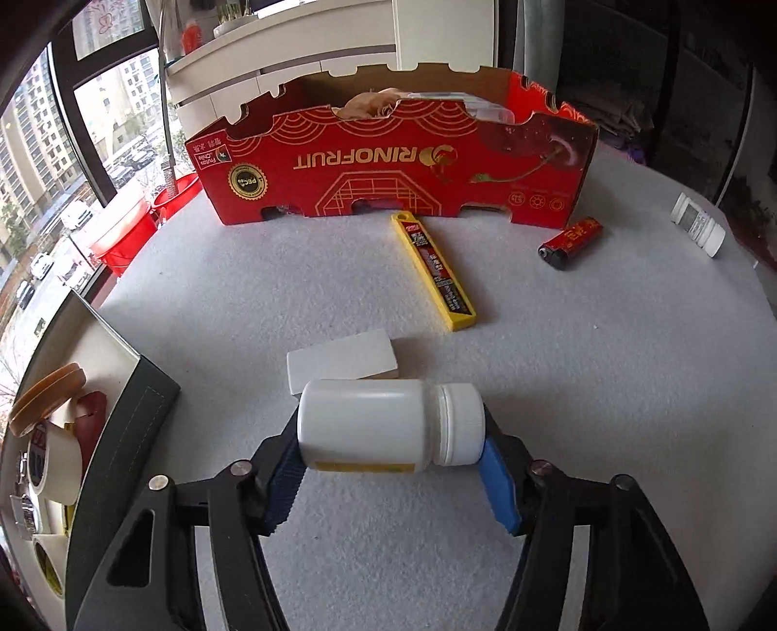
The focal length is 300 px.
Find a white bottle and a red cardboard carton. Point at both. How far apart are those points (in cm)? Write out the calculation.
White bottle: pixel (395, 425), depth ≈ 9.0 cm
Red cardboard carton: pixel (290, 154), depth ≈ 16.7 cm
Gap in the image plane ≈ 16.4 cm
Depth gap = 16.7 - 9.0 = 7.7 cm
Distance = √(gap in the image plane² + depth gap²) = √(16.4² + 7.7²) = 18.1 cm
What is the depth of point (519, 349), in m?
0.14
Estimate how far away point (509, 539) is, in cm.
9.3
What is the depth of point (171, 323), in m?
0.17
